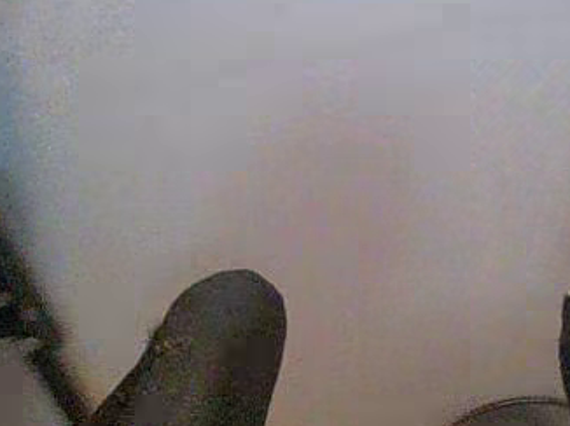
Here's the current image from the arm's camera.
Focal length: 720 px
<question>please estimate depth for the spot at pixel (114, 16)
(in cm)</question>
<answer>48.8 cm</answer>
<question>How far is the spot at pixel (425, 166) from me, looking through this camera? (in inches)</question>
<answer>21.8 in</answer>
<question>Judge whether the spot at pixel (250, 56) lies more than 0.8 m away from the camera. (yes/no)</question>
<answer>No</answer>
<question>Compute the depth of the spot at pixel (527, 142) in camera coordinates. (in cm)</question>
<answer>54.3 cm</answer>
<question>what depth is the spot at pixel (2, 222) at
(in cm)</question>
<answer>56.3 cm</answer>
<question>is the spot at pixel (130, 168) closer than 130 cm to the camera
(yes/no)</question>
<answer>Yes</answer>
